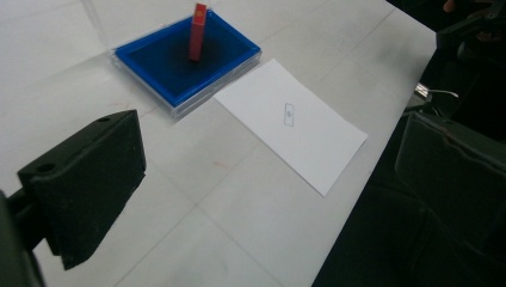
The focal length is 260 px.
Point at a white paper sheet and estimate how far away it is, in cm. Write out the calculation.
Position in the image: (300, 127)
Endpoints: (244, 77), (346, 166)
Span in the image = √((346 - 244)² + (166 - 77)²) = 135 px
Physical span ≈ 14.6 cm
Distance = focal length · physical span / span in the image = 260 · 14.6 / 135 = 28.1 cm
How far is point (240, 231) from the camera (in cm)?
20.4
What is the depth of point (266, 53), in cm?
32.6
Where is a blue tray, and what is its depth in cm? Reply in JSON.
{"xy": [178, 77], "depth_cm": 24.8}
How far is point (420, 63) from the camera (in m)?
0.43
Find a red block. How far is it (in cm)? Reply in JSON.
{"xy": [199, 14], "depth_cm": 23.8}
